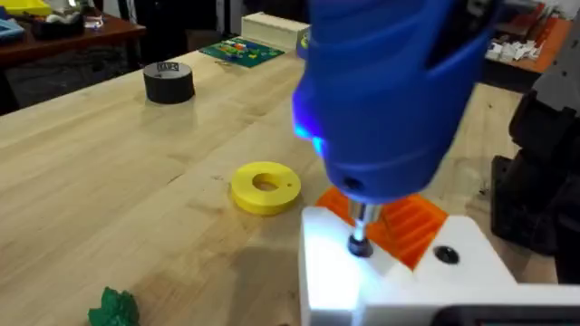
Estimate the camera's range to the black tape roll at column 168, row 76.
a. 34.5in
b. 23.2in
b. 23.2in

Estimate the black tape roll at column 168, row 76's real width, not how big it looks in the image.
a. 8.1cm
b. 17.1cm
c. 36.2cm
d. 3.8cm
a. 8.1cm

